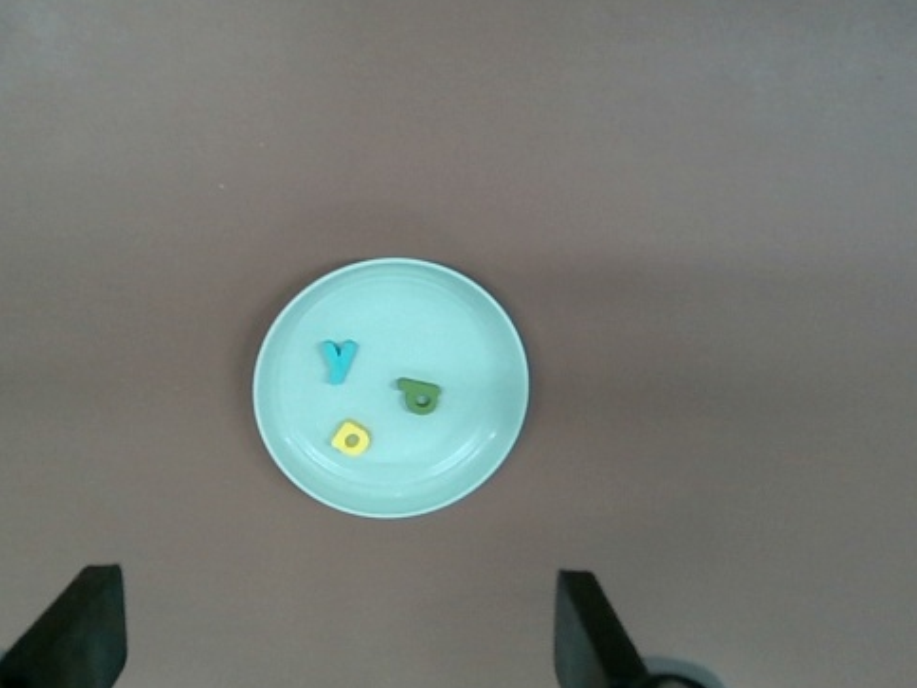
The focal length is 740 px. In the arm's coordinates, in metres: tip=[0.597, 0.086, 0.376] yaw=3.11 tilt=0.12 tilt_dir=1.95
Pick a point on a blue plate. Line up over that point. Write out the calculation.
Blue plate: pixel (383, 448)
Going straight down, the gripper lands at: (348, 286)
Gap right in the image ≈ 0.024 m
Gap up in the image ≈ -0.127 m
Image right, in the arm's axes = (cos(yaw), sin(yaw)) = (cos(3.11), sin(3.11)) = (-1.000, 0.032)
Image up, in the arm's axes = (-sin(yaw), cos(yaw)) = (-0.032, -1.000)
Move = gap right × image right + gap up × image up = 0.024 × (-1.000, 0.032) + (-0.127) × (-0.032, -1.000) = (-0.020, 0.128) m
Goal = tip + move = (0.597, 0.086) + (-0.020, 0.128) = (0.577, 0.214) m
Length of the move = √((-0.020)² + 0.128²) = 0.130 m
Already lined up (within 0.02 m)? 0.130 ≥ 0.02, so no
